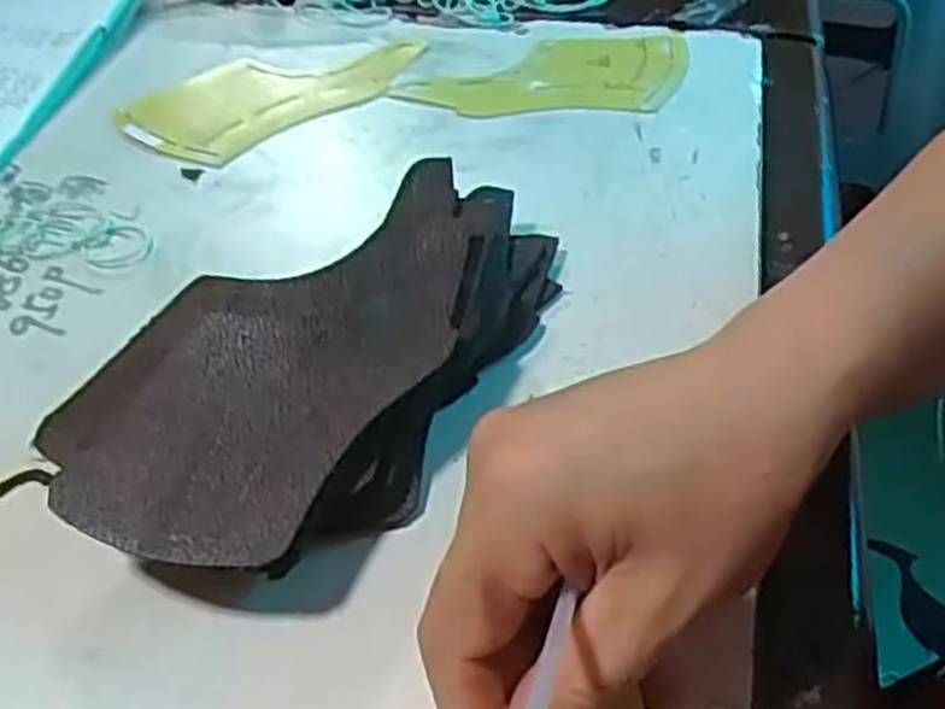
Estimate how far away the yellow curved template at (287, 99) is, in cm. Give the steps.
Edge pixels: (148, 148), (415, 41)
Actual size ≈ 14.7 cm
Size in the image = √((415 - 148)² + (148 - 41)²) = 288 px
Focal length ≈ 940 px
Depth = focal length · actual size / size in the image = 940 · 14.7 / 288 = 48.0 cm
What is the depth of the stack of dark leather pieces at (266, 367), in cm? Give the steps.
Edge pixels: (126, 552), (512, 192)
Actual size ≈ 18.0 cm
Size in the image = √((512 - 126)² + (552 - 192)²) = 528 px
Depth = focal length · actual size / size in the image = 940 · 18.0 / 528 = 32.0 cm
